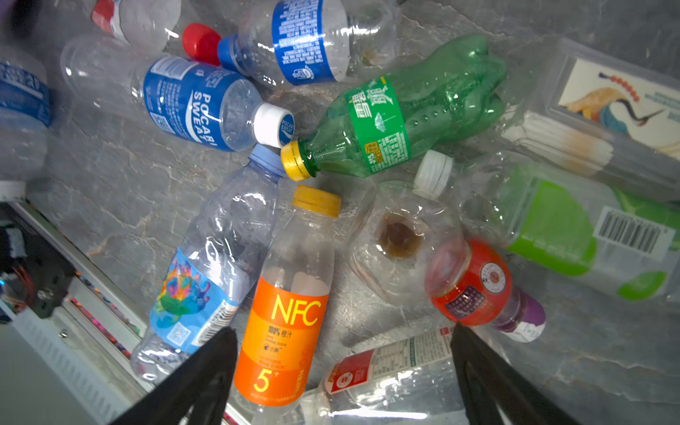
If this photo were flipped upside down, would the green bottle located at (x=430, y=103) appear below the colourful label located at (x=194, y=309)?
Yes.
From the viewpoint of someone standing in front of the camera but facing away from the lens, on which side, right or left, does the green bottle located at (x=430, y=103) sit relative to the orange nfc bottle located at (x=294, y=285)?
Right.
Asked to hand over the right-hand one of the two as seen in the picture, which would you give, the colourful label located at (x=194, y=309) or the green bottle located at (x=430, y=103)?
The green bottle.
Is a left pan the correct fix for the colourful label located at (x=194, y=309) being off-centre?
Yes.
